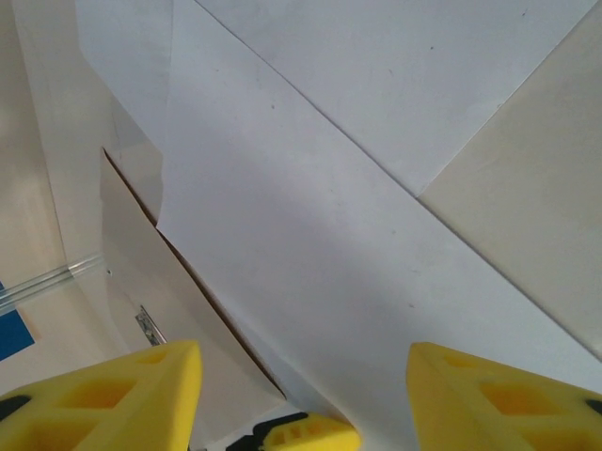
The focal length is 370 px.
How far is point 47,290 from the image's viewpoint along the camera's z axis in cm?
92.2

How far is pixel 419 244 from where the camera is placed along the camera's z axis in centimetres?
15.0

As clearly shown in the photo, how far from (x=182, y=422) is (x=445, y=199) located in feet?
0.358

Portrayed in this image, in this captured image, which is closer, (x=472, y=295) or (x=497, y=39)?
(x=497, y=39)

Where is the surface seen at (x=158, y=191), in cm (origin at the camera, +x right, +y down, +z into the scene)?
(-12.0, -2.9, 31.6)

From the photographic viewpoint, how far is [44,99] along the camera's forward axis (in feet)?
1.491

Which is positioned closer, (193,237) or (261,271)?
(261,271)

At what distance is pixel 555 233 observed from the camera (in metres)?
0.113

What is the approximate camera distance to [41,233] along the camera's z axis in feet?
2.546

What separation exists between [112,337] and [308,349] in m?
0.776

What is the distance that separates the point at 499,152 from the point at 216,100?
0.150 metres

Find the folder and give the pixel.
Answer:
(188,319)

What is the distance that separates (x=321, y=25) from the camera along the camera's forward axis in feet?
0.464

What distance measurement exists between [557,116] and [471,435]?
8.8cm

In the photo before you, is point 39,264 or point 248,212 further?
point 39,264

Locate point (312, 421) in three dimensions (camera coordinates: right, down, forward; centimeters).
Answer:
(0.9, 13.5, 25.3)

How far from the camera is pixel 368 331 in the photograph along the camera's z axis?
7.66 inches

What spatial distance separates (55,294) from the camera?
3.042ft
